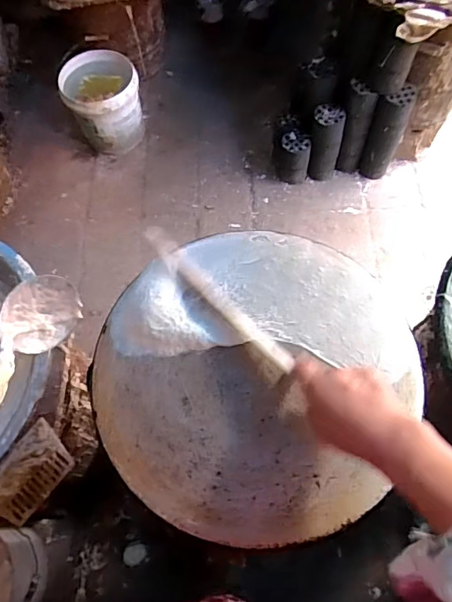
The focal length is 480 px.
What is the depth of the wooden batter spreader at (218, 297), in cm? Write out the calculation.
Edge pixels: (146, 230), (291, 372)
Actual size ≈ 24.8 cm
Size in pixels = sqrt((291 - 146)^2 + (372 - 230)^2) = 203 px
Depth = focal length * actual size / size in pixels = 480 * 24.8 / 203 = 58.6 cm
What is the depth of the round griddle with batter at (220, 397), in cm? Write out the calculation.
Edge pixels: (90, 389), (423, 389)
Actual size ≈ 37.9 cm
Size in pixels = 423 - 90 = 333 px
Depth = focal length * actual size / size in pixels = 480 * 37.9 / 333 = 54.6 cm
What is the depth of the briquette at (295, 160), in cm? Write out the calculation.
Edge pixels: (295, 130), (293, 184)
Actual size ≈ 18.6 cm
Size in pixels = sqrt((295 - 293)^2 + (184 - 130)^2) = 54 px
Depth = focal length * actual size / size in pixels = 480 * 18.6 / 54 = 165.3 cm
